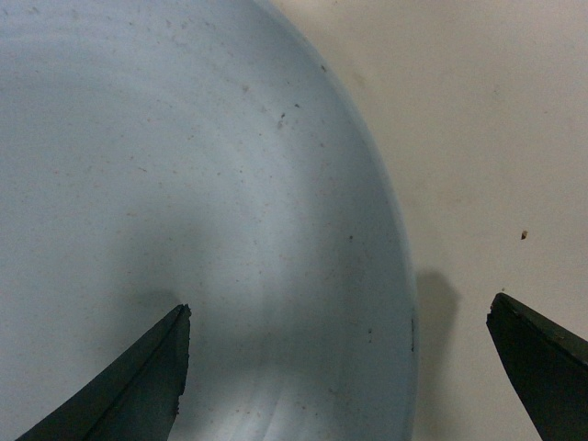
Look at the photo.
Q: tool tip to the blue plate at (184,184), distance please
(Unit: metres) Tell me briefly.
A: From the fingertips, the distance to the blue plate at (184,184) comes to 0.055 metres.
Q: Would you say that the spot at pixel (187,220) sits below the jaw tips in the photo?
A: No.
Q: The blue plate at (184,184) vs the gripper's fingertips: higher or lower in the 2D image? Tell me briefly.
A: The blue plate at (184,184) is higher in the 2D image.
